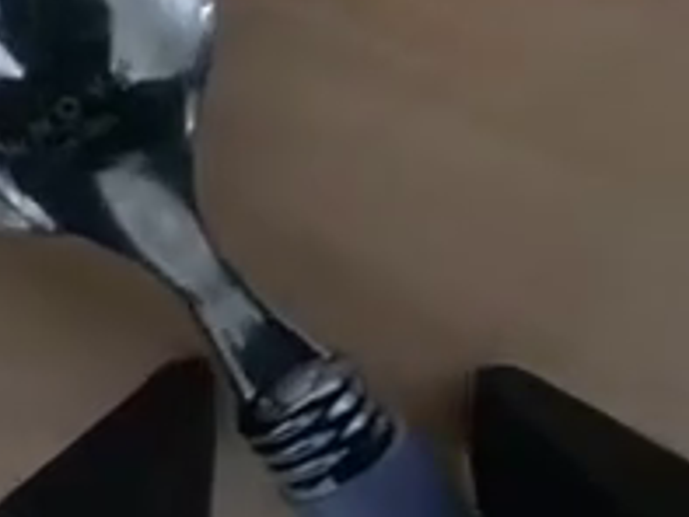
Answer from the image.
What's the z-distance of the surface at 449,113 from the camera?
about 9.9 cm
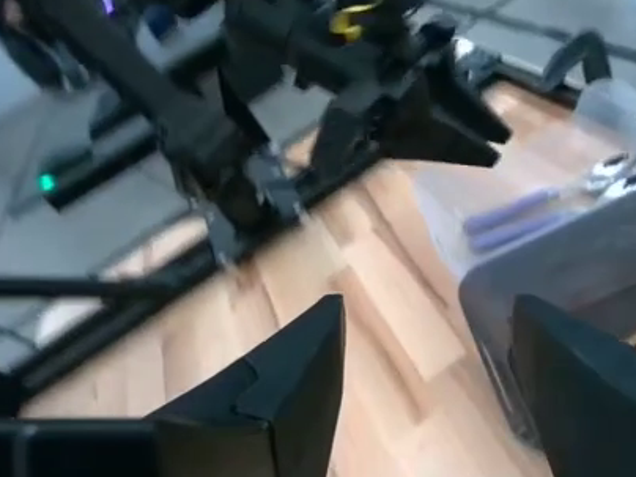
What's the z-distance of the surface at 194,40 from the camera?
about 93.7 cm
